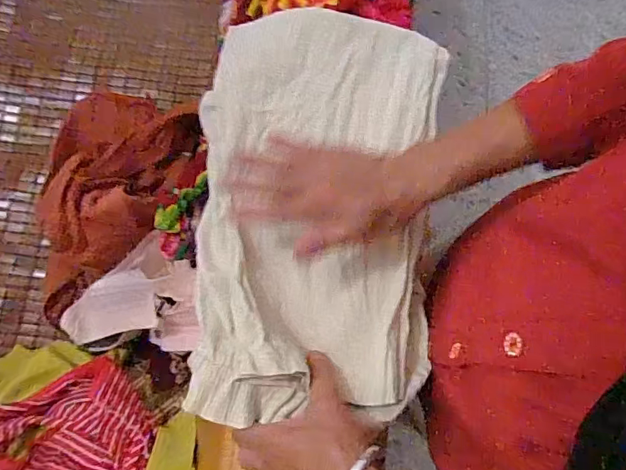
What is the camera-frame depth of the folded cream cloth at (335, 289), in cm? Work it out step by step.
Edges: (311, 7), (285, 419)
Physical size parallel to the image plane ≈ 38.6 cm
Apparent size = sqrt((311 - 285)^2 + (419 - 7)^2) = 413 px
Focal length ≈ 470 px
Distance = focal length * physical size / apparent size = 470 * 38.6 / 413 = 43.9 cm
